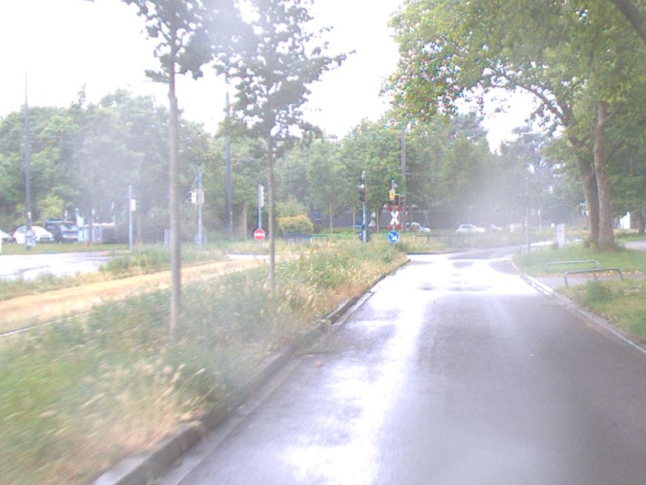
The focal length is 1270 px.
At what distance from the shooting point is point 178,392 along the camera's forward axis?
8.83 metres

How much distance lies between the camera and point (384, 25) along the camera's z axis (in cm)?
5360

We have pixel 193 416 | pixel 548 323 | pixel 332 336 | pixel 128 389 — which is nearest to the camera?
pixel 193 416

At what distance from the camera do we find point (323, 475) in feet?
25.8

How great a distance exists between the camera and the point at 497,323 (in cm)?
1977

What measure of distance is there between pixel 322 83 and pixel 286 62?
0.65 m

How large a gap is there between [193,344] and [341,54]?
10489mm

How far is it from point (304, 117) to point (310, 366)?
7.08 metres

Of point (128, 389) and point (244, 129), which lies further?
point (244, 129)

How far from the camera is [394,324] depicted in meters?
19.4

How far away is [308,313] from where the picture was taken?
17.0 m

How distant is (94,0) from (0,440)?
6279 mm

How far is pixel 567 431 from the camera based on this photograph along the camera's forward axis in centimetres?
930

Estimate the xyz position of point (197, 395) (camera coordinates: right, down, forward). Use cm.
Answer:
(-95, 112, 997)

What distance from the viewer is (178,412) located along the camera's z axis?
347 inches

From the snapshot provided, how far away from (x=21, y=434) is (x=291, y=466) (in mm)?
1640

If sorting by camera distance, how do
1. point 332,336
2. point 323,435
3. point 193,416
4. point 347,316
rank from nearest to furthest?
point 193,416, point 323,435, point 332,336, point 347,316

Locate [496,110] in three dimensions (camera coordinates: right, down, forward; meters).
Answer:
(7.69, -5.60, 56.13)

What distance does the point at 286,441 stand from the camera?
898 centimetres

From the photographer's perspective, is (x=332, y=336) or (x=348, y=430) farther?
(x=332, y=336)

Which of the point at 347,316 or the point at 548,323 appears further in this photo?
the point at 347,316

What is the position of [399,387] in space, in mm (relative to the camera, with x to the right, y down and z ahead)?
(720, 1307, 12044)

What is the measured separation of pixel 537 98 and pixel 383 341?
37.3 meters
